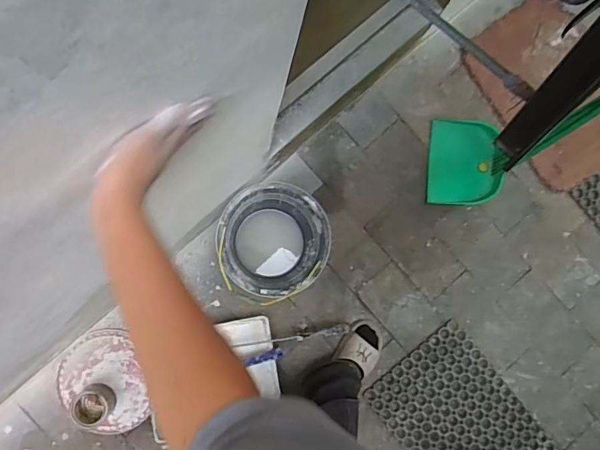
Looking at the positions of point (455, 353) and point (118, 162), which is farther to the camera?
point (455, 353)

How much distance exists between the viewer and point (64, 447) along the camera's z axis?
1.22 m

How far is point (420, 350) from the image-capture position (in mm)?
1393

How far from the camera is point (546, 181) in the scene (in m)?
1.50

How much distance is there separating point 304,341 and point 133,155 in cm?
99.0

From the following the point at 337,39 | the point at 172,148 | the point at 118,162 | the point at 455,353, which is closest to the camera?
the point at 118,162

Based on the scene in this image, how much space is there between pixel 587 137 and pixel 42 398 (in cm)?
173.6

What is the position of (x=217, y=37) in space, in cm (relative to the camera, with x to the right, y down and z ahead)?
(-7.7, -17.1, 44.9)

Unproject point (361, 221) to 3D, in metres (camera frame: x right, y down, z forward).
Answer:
(0.179, -0.008, 1.442)

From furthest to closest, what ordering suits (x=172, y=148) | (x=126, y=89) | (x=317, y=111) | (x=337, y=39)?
(x=317, y=111)
(x=337, y=39)
(x=172, y=148)
(x=126, y=89)

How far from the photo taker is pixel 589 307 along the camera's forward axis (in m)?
1.49

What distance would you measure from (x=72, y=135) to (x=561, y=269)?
1.49 metres

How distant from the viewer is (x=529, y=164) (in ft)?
4.88

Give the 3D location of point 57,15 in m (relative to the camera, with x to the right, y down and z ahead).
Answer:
(-0.137, -0.118, 0.271)

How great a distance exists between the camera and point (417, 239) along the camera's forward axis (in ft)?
4.74

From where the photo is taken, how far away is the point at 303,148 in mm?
1422

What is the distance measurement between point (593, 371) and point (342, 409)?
873mm

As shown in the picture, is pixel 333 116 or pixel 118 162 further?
pixel 333 116

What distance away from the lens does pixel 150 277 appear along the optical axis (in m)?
0.42

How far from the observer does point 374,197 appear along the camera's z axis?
57.14 inches

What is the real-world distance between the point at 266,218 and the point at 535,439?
100.9cm

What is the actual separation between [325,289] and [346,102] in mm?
549

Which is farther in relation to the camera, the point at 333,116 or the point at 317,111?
the point at 333,116
